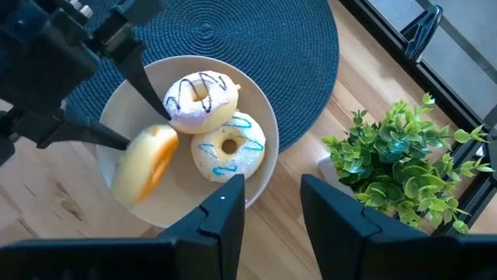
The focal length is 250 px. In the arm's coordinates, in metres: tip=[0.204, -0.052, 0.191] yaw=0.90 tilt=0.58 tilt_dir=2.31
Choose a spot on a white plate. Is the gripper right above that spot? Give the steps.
White plate: pixel (260, 175)
Where the gripper would land: (242, 191)
Error right in the image ≈ 0.019 m
Error up in the image ≈ 0.019 m
Image right, in the arm's axes = (cos(yaw), sin(yaw)) = (cos(0.90), sin(0.90)) = (0.622, 0.783)
Image up, in the arm's axes = (-sin(yaw), cos(yaw)) = (-0.783, 0.622)
Move = error right · image right + error up · image up = 0.019 · (0.622, 0.783) + 0.019 · (-0.783, 0.622) = (-0.003, 0.027) m
Goal = tip + move = (0.204, -0.052) + (-0.003, 0.027) = (0.201, -0.025) m
Distance to move = √((-0.003)² + 0.027²) = 0.027 m
Lined up (within 0.02 m)? 0.027 ≥ 0.02, so no
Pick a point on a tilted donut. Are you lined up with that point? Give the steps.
Tilted donut: pixel (144, 162)
Where the gripper would land: (242, 191)
Error right in the image ≈ -0.093 m
Error up in the image ≈ 0.022 m
Image right, in the arm's axes = (cos(yaw), sin(yaw)) = (cos(0.90), sin(0.90)) = (0.622, 0.783)
Image up, in the arm's axes = (-sin(yaw), cos(yaw)) = (-0.783, 0.622)
Move = error right · image right + error up · image up = -0.093 · (0.622, 0.783) + 0.022 · (-0.783, 0.622) = (-0.075, -0.059) m
Goal = tip + move = (0.204, -0.052) + (-0.075, -0.059) = (0.129, -0.111) m
Distance to move = √((-0.075)² + (-0.059)²) = 0.095 m
Lined up (within 0.02 m)? 0.095 ≥ 0.02, so no
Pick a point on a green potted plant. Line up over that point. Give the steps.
Green potted plant: pixel (396, 162)
Where the gripper would land: (242, 191)
Error right in the image ≈ 0.121 m
Error up in the image ≈ 0.023 m
Image right, in the arm's axes = (cos(yaw), sin(yaw)) = (cos(0.90), sin(0.90)) = (0.622, 0.783)
Image up, in the arm's axes = (-sin(yaw), cos(yaw)) = (-0.783, 0.622)
Move = error right · image right + error up · image up = 0.121 · (0.622, 0.783) + 0.023 · (-0.783, 0.622) = (0.057, 0.109) m
Goal = tip + move = (0.204, -0.052) + (0.057, 0.109) = (0.261, 0.057) m
Distance to move = √(0.057² + 0.109²) = 0.123 m
Lined up already (within 0.02 m)? 0.123 ≥ 0.02, so no
